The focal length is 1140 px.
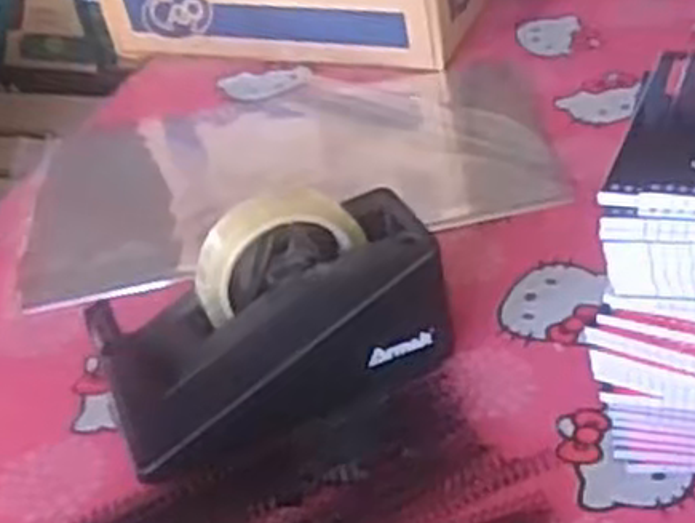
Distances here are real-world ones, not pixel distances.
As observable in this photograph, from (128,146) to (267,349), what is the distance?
1.505ft

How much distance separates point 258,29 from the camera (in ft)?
3.592

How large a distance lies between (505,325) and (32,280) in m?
0.358

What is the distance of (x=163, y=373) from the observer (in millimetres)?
633

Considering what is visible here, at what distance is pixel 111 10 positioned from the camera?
3.826 feet

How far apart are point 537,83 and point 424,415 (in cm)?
40.6

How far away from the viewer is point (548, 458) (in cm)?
62.8

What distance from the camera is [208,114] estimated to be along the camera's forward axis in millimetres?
1122

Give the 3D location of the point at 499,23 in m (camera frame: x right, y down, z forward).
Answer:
(0.145, -0.228, 1.079)

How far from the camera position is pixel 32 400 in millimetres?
755

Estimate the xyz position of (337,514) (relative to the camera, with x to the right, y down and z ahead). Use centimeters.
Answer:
(-0.4, 13.6, 61.9)

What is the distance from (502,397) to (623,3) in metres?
0.554

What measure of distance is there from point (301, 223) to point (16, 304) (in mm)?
276

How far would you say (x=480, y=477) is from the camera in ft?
2.027

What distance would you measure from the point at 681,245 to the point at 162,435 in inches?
11.89

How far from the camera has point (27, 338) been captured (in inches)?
31.89

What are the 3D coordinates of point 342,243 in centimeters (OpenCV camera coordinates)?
(-0.2, -1.0, 68.8)

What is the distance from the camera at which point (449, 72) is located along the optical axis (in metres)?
1.074
